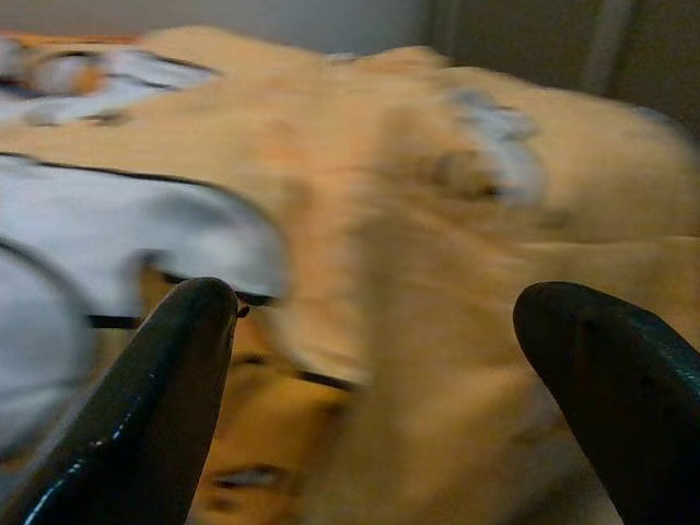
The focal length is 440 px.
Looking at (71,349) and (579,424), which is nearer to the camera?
(579,424)

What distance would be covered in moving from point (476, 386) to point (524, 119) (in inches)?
10.06

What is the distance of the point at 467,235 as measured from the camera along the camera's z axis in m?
0.294

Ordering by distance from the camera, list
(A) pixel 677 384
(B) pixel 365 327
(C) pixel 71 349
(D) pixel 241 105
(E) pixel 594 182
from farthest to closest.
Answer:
1. (E) pixel 594 182
2. (D) pixel 241 105
3. (B) pixel 365 327
4. (C) pixel 71 349
5. (A) pixel 677 384

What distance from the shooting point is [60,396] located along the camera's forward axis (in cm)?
19.6

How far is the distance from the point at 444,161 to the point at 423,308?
98mm

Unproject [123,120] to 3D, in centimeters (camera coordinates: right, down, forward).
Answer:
(-14.5, -8.9, 28.2)

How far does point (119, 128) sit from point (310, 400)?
0.200 m

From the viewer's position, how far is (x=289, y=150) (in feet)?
0.916

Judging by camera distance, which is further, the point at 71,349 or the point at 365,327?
the point at 365,327

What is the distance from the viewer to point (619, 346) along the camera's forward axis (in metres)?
0.069

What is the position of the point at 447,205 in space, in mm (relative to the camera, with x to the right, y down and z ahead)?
(65, -36, 290)

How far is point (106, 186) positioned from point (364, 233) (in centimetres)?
13.8

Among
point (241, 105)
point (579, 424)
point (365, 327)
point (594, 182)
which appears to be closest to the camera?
point (579, 424)

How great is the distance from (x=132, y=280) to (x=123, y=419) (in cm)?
17.2

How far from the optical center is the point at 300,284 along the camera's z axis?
243mm

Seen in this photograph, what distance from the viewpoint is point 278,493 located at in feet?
0.746

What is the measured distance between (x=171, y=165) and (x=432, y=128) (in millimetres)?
164

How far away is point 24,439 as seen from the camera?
0.631 feet

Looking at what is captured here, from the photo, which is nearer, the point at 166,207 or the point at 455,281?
the point at 166,207

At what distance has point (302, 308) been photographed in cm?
24.1

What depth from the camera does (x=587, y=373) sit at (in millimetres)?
78

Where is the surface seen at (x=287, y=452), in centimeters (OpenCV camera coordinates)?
(-3.2, 9.8, 22.5)
